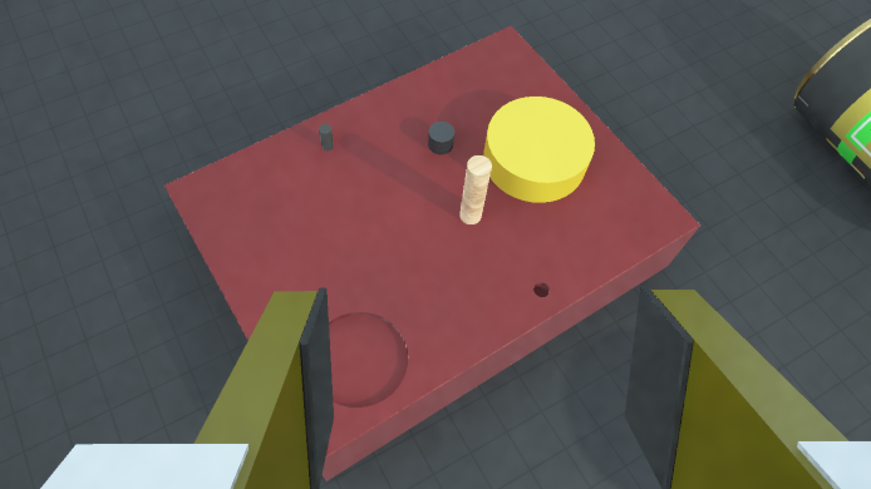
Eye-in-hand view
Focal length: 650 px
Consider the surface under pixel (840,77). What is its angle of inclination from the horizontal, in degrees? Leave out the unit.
68
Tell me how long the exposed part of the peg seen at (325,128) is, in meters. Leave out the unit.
0.013
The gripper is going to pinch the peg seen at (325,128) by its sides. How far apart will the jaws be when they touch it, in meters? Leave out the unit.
0.006
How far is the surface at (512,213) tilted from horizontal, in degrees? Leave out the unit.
0
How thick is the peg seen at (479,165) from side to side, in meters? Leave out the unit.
0.010
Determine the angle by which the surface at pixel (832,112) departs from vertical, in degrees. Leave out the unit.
3
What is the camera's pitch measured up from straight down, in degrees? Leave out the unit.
29
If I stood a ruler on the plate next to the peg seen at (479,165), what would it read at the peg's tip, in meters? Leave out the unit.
0.040
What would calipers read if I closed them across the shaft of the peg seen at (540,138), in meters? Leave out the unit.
0.050
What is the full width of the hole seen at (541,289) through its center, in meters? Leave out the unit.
0.007
